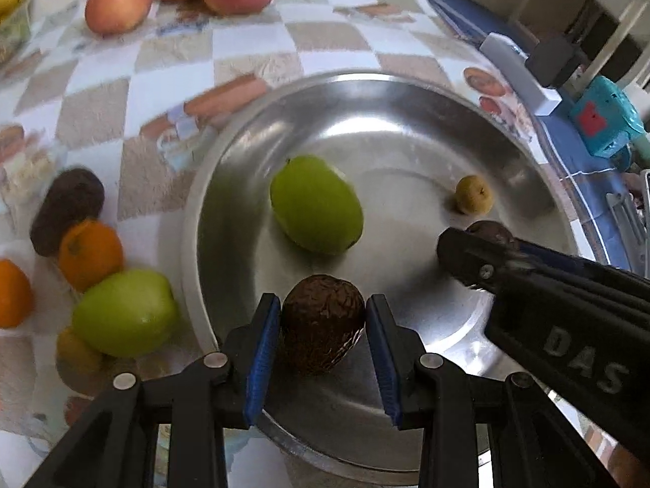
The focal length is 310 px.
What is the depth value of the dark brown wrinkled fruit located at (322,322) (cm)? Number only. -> 11.3
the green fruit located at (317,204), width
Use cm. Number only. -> 5.0
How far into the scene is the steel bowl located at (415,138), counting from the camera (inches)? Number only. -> 8.1
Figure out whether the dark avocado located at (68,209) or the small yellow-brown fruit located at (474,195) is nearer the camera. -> dark avocado
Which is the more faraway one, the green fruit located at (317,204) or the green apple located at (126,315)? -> green fruit
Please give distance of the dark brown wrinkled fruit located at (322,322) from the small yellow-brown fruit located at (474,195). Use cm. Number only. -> 12.3
